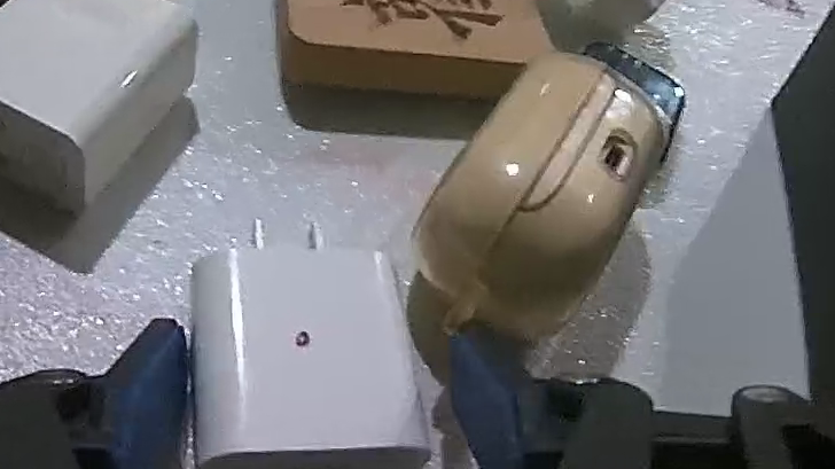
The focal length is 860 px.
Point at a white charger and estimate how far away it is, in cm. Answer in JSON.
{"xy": [305, 373], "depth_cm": 14.0}
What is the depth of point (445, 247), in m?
0.172
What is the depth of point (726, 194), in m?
0.235
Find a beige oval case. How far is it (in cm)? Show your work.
Position in the image: (522, 227)
Opposite edges: (463, 149), (620, 235)
Span in the image = √((620 − 463)² + (235 − 149)²) = 179 px
Real span ≈ 3.7 cm
Depth = focal length × real span / span in the image = 860 × 3.7 / 179 = 17.8 cm
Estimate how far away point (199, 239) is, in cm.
19.2
